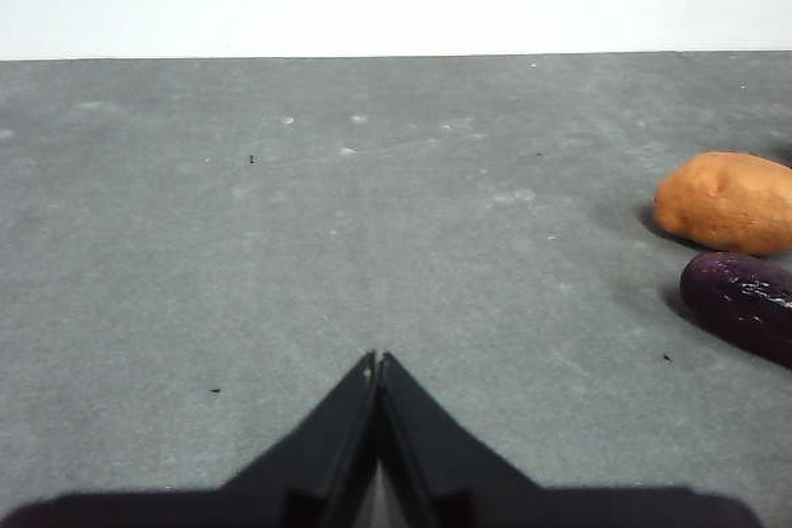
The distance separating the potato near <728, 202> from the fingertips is 12.0 in.
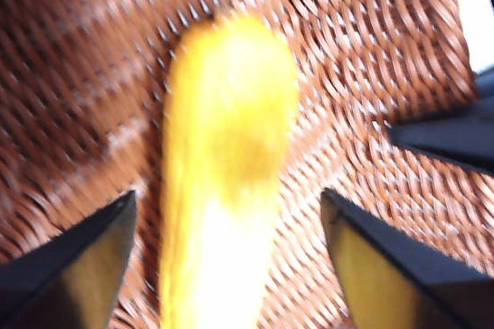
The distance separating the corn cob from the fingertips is 1.5 in.
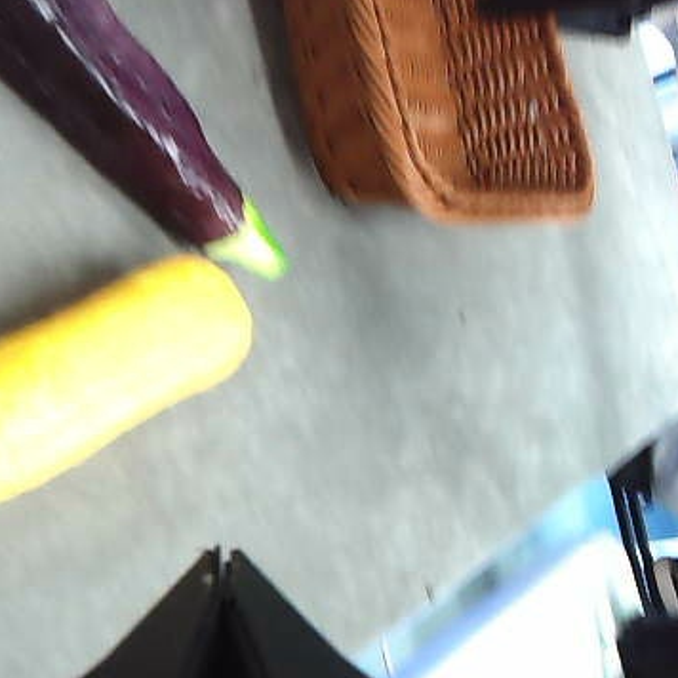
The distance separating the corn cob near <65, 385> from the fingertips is 4.7 in.
